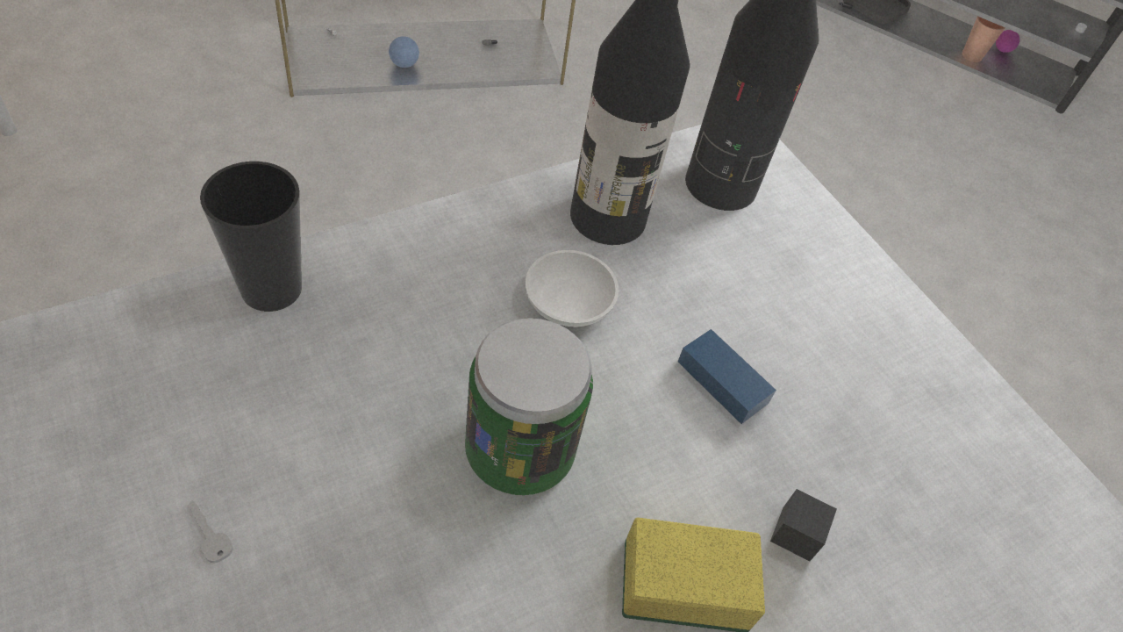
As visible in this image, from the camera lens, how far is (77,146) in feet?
5.676

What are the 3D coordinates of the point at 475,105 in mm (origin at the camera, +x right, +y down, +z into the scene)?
(-189, -465, 1945)

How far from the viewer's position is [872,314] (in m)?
0.828

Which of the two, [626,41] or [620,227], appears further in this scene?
[620,227]

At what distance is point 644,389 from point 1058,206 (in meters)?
1.637

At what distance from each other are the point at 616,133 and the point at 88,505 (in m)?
0.493

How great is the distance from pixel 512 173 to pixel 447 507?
1.249m

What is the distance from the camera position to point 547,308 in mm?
780

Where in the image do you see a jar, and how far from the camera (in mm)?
[526, 405], 582 mm

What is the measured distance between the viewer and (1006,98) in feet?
7.220

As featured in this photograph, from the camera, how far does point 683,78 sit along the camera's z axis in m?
0.709

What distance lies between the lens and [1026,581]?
678 millimetres

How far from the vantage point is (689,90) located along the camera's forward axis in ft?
6.785

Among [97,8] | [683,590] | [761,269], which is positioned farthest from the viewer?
[97,8]

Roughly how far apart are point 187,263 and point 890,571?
52.53 inches

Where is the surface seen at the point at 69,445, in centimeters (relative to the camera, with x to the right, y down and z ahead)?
(-36.6, 9.6, 65.4)

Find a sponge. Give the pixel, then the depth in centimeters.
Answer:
[693,576], 60.7 centimeters

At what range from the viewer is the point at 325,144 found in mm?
1815

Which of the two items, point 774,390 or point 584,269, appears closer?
point 774,390
